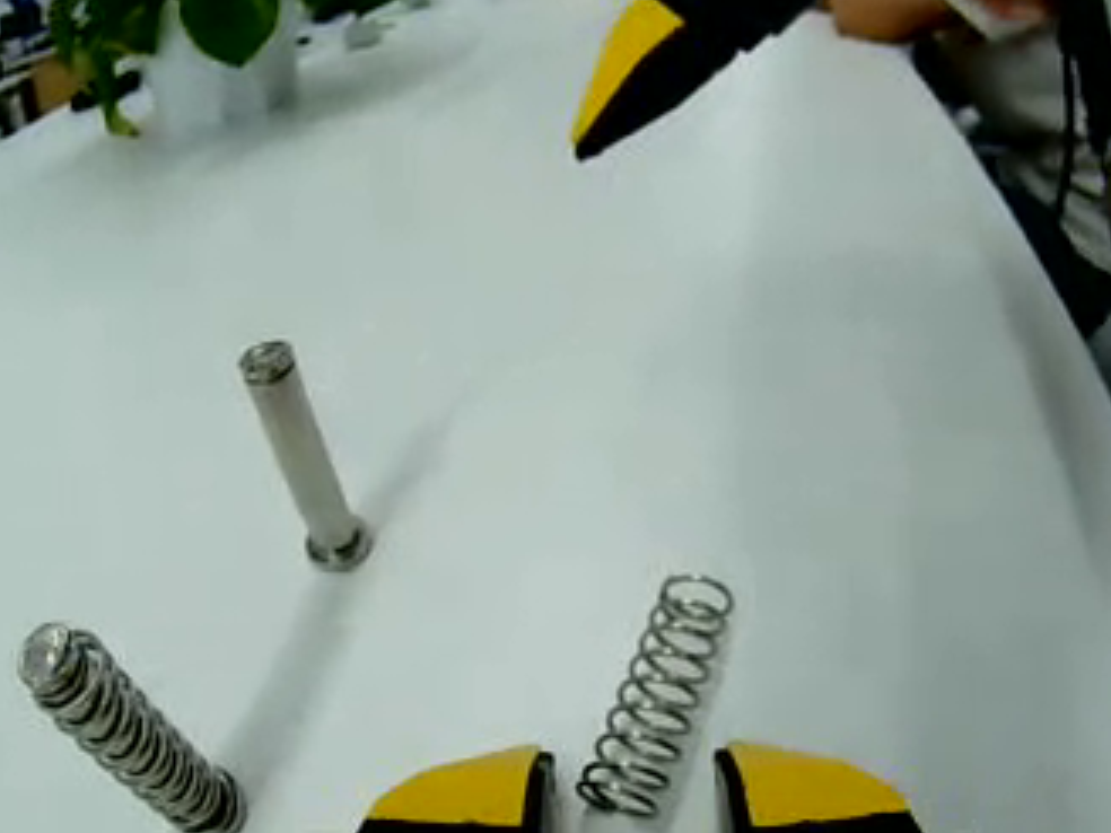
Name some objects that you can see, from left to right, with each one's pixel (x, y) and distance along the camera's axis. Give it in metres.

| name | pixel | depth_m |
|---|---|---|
| metal rod | [337, 536] | 0.162 |
| metal spring | [648, 722] | 0.134 |

